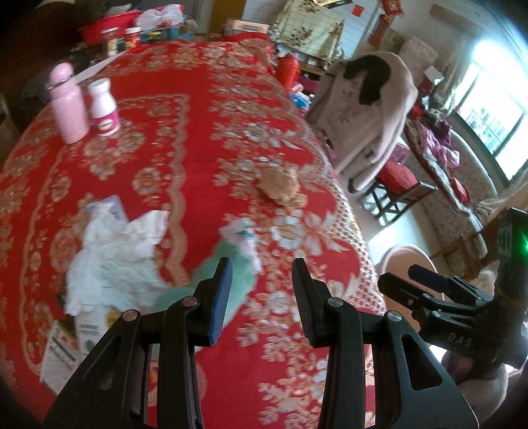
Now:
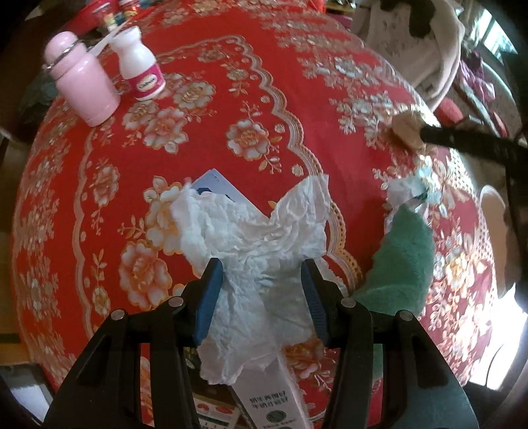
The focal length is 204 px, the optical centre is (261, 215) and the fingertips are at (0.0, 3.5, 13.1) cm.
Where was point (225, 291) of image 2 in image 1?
[83, 260]
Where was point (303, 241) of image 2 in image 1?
[141, 244]
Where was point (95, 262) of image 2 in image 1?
[40, 235]
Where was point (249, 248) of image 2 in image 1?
[108, 242]
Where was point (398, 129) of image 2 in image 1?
[263, 184]
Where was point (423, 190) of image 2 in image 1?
[243, 228]
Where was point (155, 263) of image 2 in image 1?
[72, 244]
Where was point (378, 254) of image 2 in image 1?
[195, 270]
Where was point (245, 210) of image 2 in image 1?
[120, 223]
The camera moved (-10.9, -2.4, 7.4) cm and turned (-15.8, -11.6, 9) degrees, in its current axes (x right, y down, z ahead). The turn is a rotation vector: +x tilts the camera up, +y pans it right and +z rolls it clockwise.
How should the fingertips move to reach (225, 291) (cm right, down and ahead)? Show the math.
In image 1: (83, 260)
Lens distortion: too large to triangulate
Estimated depth ≈ 11.7 cm
Right of the camera ≈ -2.2 cm
Down from the camera ≈ 4.6 cm
From the fingertips = (right, down, depth) − fingertips = (-2.2, 4.6, 11.7) − (0.0, 3.5, 13.1) = (-2.2, 1.1, -1.4) cm
Between the fingers? maybe
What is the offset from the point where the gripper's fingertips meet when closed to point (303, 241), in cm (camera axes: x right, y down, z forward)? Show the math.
In image 1: (141, 244)
Lens distortion: too large to triangulate
Estimated depth ≈ 12.8 cm
Right of the camera = (x − centre x) × depth ÷ focal length = (303 − 261) × 12.8 ÷ 204 = 2.6 cm
Down from the camera = (y − centre y) × depth ÷ focal length = (241 − 215) × 12.8 ÷ 204 = 1.6 cm
From the fingertips = (right, down, depth) − fingertips = (2.6, 1.6, 12.8) − (0.0, 3.5, 13.1) = (2.6, -1.9, -0.3) cm
Between the fingers? no
